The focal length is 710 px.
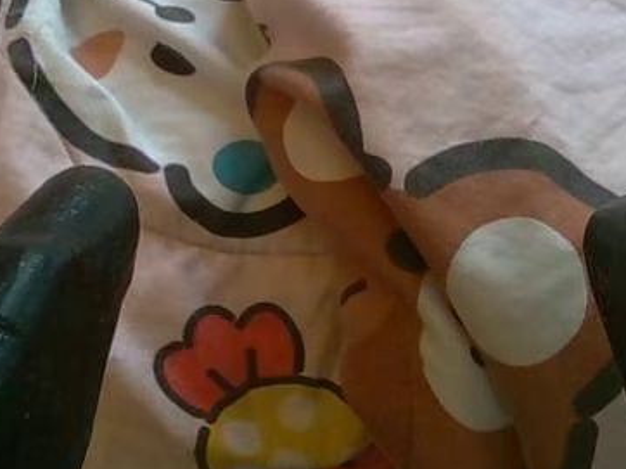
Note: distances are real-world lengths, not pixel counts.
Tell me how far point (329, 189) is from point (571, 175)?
7.5 centimetres

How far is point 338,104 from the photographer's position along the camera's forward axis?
0.215 m

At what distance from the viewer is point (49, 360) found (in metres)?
0.070

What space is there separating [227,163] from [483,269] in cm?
11.7

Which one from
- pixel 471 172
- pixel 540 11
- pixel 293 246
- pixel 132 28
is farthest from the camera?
pixel 132 28

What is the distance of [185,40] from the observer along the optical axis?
292 mm

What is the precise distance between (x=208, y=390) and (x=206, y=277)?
4.1 cm

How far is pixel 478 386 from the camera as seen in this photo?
20.9 cm

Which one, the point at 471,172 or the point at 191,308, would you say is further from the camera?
the point at 191,308

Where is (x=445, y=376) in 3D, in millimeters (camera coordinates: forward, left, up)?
(209, -39, -42)

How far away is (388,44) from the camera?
0.216m

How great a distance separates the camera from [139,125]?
0.912 ft

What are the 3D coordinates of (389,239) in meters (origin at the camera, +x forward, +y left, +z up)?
(0.211, -0.023, -0.001)

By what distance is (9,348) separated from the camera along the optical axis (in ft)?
0.206

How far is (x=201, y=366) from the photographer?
0.258 metres

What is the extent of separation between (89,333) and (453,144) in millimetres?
146

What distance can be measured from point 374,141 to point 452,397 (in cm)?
8.0

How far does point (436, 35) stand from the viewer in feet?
0.715

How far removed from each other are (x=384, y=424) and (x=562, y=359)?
0.059 meters

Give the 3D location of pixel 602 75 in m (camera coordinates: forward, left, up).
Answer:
(0.225, -0.095, 0.053)

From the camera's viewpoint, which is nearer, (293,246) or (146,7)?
(293,246)

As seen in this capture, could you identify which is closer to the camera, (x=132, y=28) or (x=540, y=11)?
(x=540, y=11)

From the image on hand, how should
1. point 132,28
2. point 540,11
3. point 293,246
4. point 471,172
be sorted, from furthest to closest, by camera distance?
point 132,28, point 293,246, point 540,11, point 471,172
